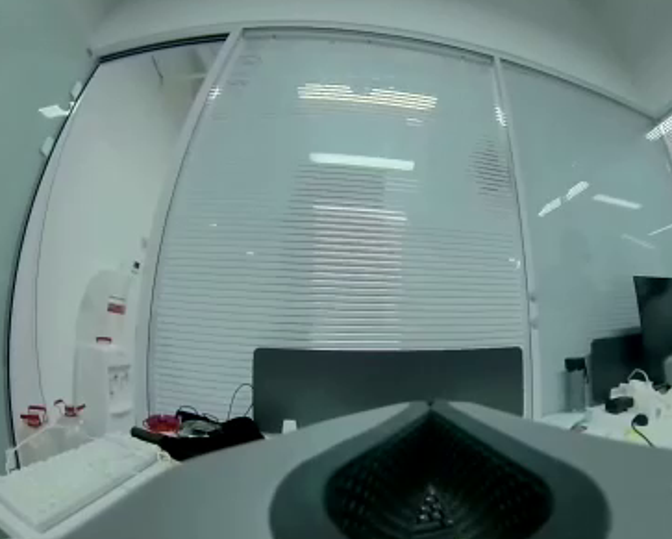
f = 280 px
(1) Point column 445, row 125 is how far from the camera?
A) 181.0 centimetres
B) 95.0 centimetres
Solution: B
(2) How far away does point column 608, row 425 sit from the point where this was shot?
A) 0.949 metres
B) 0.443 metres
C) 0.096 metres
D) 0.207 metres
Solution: B
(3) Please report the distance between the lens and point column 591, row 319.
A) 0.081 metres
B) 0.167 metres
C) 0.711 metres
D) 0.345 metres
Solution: C
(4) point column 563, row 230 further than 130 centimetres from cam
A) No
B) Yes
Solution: A
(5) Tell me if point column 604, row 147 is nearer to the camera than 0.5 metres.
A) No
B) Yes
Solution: A
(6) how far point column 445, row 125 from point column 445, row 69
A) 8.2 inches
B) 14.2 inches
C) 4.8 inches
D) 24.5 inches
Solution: B
